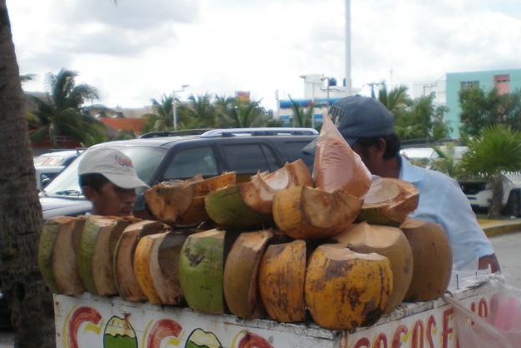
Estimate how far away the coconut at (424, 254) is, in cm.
216.2
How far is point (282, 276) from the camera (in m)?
1.880
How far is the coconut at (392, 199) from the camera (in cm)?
216.6
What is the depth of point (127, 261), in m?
2.230
